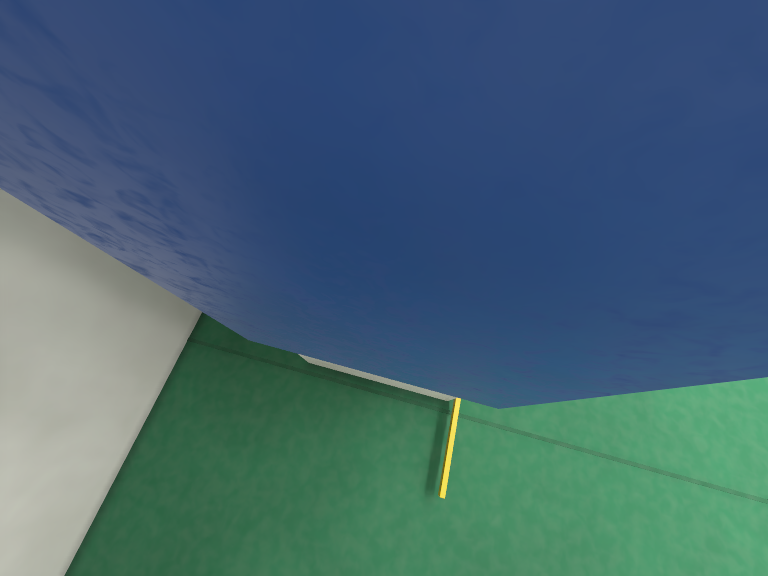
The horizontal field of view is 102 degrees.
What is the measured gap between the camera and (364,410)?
4.396ft

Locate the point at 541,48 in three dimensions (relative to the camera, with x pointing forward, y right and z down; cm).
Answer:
(9.3, 4.7, -7.1)

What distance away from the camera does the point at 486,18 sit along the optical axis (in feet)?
0.294

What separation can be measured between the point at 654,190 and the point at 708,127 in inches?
1.12

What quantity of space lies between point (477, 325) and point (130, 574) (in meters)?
1.624

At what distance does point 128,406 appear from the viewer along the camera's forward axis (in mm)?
1217

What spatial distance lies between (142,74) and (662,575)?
1863 millimetres

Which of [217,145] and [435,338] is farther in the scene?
[435,338]

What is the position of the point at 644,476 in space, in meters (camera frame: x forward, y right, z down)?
(1.246, 1.037, 0.750)

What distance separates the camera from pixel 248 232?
0.258 meters

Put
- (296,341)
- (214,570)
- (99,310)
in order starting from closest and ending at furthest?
(296,341) < (99,310) < (214,570)

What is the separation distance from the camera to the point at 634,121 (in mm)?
104

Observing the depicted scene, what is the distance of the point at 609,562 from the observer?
3.735 feet

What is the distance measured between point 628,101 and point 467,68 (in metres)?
0.052

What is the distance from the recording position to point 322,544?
3.797ft

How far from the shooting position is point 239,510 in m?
1.198

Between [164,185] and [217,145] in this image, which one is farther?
[164,185]

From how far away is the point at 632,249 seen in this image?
0.521 ft

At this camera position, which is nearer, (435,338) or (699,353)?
(699,353)

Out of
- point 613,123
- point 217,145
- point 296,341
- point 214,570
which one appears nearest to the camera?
point 613,123

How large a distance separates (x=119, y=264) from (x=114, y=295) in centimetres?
10.7

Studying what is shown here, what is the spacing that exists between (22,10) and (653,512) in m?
1.866

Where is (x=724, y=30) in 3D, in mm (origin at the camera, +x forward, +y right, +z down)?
(79, 86, -65)
